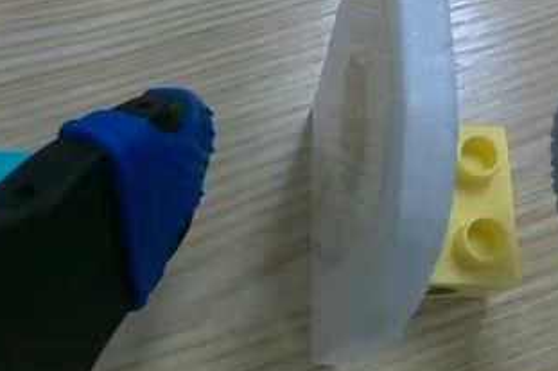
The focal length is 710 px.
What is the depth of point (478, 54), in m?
0.178
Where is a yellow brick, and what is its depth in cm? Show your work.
Position in the image: (478, 264)
Edges: (473, 294), (485, 126)
Size in pixels = sqrt((485 - 473)**2 + (294 - 126)**2) = 168 px
Physical size ~ 3.4 cm
Depth = focal length * physical size / size in pixels = 710 * 3.4 / 168 = 14.4 cm
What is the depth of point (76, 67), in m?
0.168
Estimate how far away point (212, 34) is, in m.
0.175
